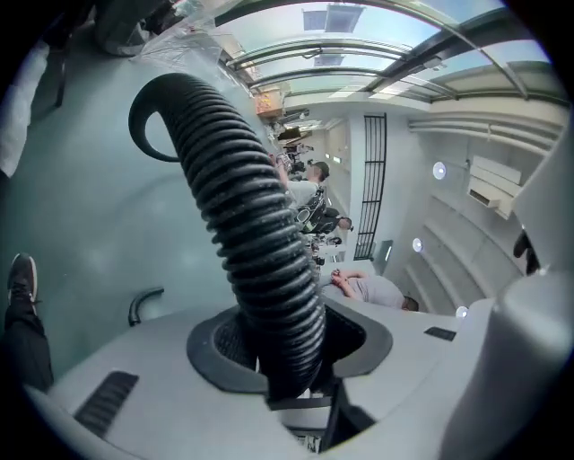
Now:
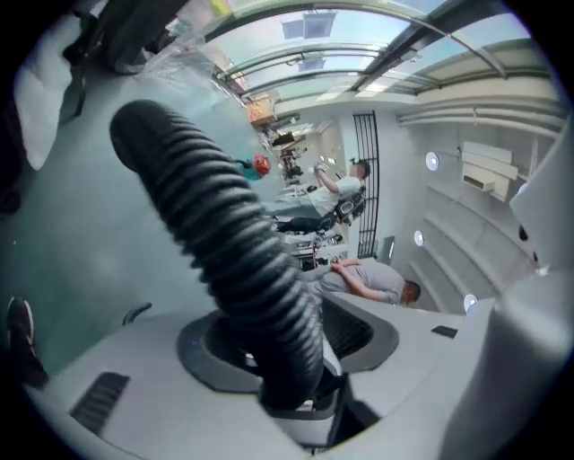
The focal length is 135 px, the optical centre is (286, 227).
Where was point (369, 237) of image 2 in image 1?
[368, 239]
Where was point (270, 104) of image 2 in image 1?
[280, 97]
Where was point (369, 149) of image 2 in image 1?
[377, 152]
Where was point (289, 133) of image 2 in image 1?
[296, 128]
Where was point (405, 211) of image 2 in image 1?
[406, 218]
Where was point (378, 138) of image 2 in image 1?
[387, 142]
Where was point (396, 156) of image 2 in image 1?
[403, 162]
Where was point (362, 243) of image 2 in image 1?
[360, 244]
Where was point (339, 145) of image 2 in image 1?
[346, 145]
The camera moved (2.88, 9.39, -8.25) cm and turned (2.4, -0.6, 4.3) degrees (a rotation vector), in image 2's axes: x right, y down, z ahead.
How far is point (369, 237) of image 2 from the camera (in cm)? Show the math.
Same point in image 1: (368, 239)
Lens distortion: too large to triangulate
Depth by eye ~ 581.9 cm
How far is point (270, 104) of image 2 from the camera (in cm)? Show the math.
Same point in image 1: (280, 97)
Lens distortion: too large to triangulate
Depth by eye ~ 221.1 cm
